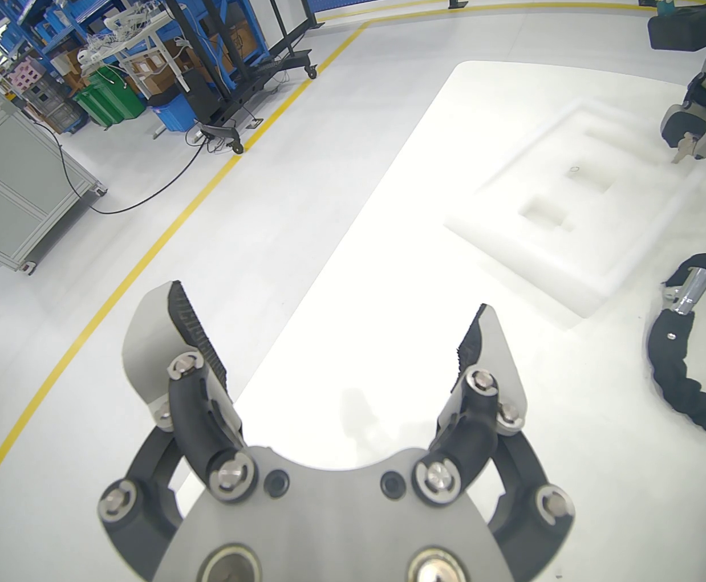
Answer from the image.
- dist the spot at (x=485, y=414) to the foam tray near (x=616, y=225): 0.349 m
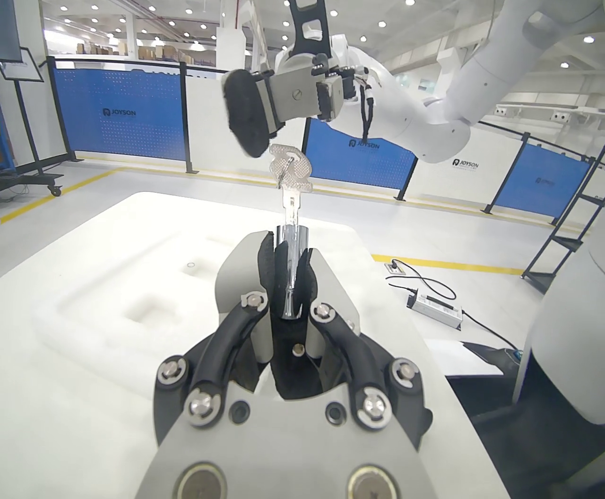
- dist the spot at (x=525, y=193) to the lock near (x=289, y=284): 4.683 m
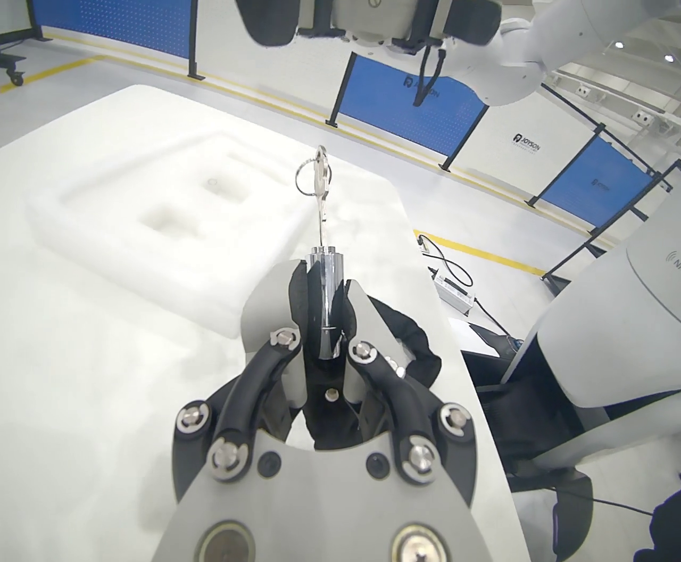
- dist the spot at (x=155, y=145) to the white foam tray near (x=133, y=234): 0.168 m
